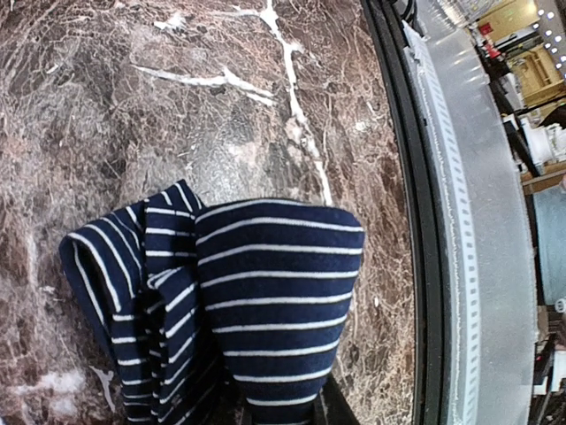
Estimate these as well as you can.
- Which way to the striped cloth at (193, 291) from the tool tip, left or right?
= left
